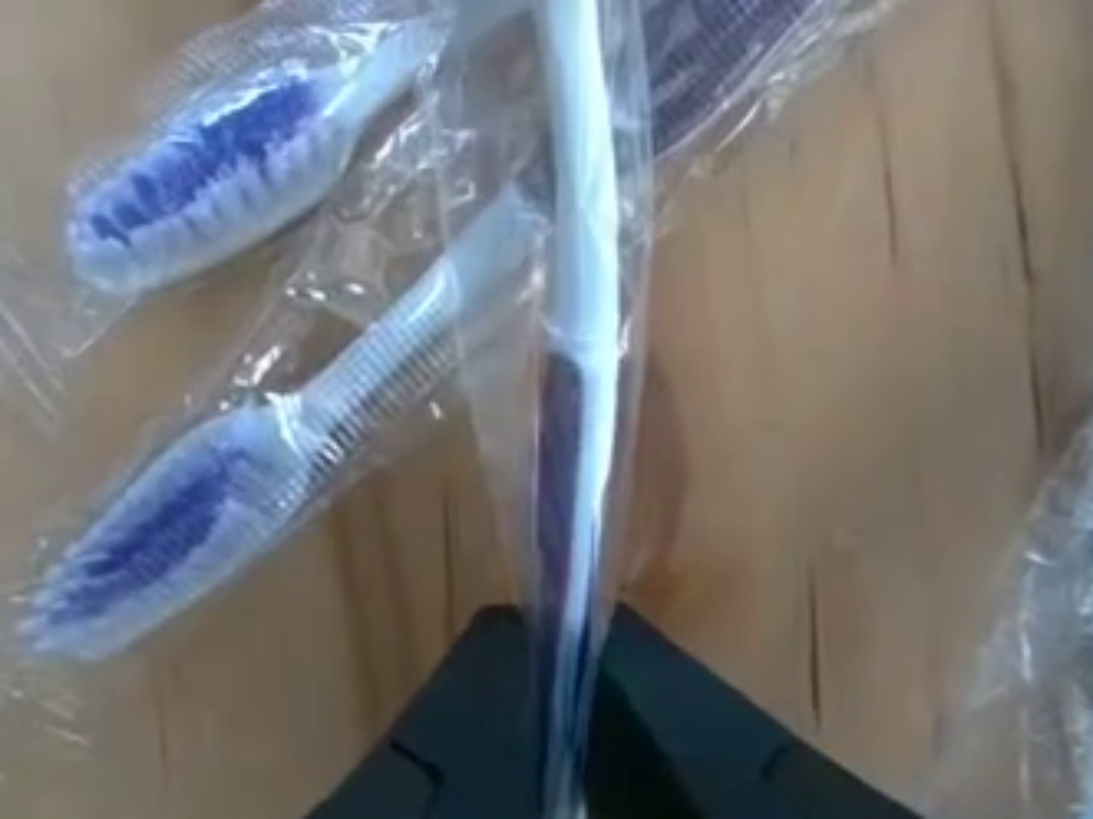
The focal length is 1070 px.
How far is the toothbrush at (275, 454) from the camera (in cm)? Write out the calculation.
Real size ≈ 6.4 cm
Opposite edges: (27, 642), (517, 272)
Size in the image = √((517 − 27)² + (642 − 272)²) = 614 px
Distance = focal length × real size / size in the image = 1070 × 6.4 / 614 = 11.2 cm
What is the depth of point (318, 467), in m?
0.110
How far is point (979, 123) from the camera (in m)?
0.112
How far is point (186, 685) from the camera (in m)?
0.112
